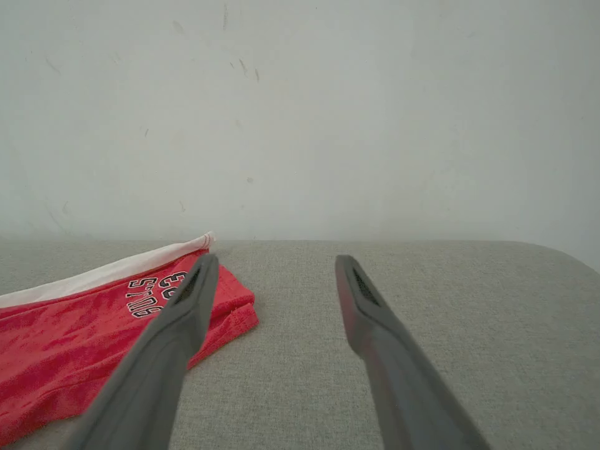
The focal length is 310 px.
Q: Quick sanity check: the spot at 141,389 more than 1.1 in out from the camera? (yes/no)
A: Yes.
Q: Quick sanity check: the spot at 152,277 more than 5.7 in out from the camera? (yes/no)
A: Yes.
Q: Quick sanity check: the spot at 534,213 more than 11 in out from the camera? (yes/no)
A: Yes.
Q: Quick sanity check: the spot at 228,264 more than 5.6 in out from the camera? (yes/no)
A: Yes.
